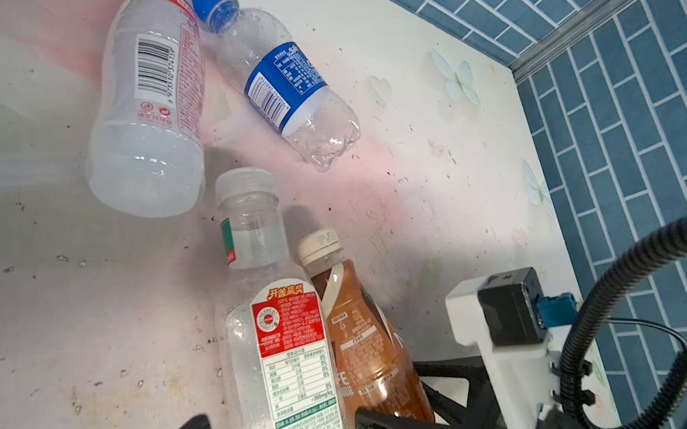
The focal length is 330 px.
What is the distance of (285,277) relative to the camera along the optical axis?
206mm

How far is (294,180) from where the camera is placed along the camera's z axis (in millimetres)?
305

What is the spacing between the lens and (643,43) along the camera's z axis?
0.546 m

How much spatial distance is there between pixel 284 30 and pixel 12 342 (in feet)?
0.836

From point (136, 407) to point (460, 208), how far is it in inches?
14.73

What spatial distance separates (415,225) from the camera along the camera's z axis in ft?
1.217

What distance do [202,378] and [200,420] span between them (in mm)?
143

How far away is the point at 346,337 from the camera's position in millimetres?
232

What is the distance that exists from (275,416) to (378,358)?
0.077 metres

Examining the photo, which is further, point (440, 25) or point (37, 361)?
point (440, 25)

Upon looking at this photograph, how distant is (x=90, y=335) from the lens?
20.0 centimetres

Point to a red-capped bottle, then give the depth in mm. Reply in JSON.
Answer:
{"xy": [148, 88], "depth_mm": 205}

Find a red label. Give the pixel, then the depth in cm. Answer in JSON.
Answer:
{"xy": [289, 324], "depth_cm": 19.8}

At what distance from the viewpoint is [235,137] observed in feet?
0.952

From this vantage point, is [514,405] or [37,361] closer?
[514,405]

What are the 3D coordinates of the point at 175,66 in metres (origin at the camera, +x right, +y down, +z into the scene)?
(-0.101, -0.084, 0.220)

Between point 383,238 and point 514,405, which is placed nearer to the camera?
point 514,405

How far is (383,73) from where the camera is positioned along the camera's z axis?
1.412 feet

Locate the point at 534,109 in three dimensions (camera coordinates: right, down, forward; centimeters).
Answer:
(41.8, -21.2, 70.2)
